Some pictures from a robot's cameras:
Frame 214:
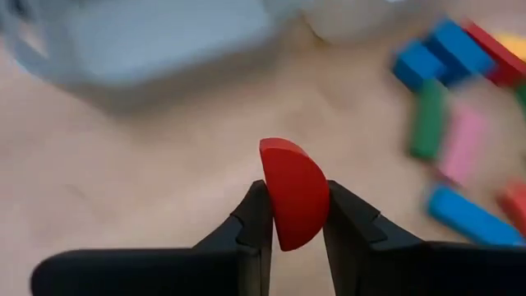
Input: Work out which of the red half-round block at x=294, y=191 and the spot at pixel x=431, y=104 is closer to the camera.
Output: The red half-round block at x=294, y=191.
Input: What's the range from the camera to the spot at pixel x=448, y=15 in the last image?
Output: 28.9 centimeters.
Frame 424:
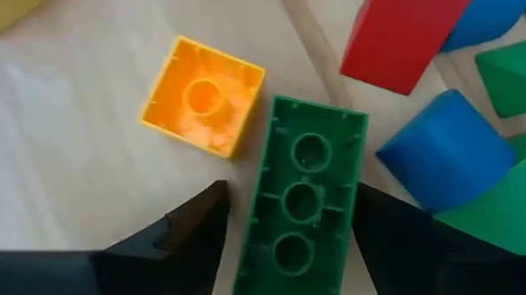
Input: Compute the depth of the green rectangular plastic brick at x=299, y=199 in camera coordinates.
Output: 8.7 centimeters.
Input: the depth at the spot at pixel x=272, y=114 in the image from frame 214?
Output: 24.0 centimeters.
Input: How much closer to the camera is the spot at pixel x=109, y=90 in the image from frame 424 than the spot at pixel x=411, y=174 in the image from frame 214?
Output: 13.0 centimeters.
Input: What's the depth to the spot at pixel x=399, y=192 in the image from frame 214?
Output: 23.3 centimeters.
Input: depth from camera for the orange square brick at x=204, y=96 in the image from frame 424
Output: 10.0 centimeters.
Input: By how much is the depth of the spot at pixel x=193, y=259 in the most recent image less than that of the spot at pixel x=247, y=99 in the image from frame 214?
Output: 17.6 centimeters.
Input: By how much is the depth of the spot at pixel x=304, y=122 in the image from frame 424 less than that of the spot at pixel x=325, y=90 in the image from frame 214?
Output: 16.0 centimeters.
